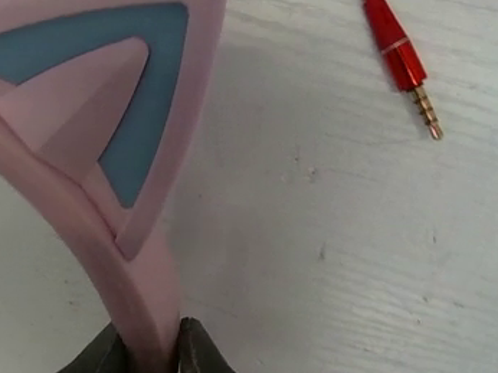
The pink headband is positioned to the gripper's left.
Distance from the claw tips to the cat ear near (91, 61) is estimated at 8 cm.
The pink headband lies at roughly 9 cm from the camera.
